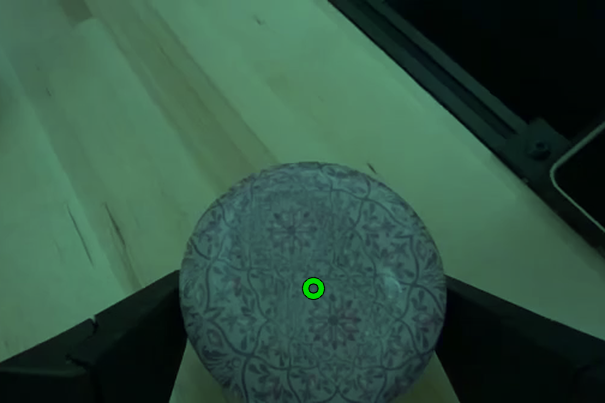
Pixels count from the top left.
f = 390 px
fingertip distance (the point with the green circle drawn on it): 2.8 centimeters
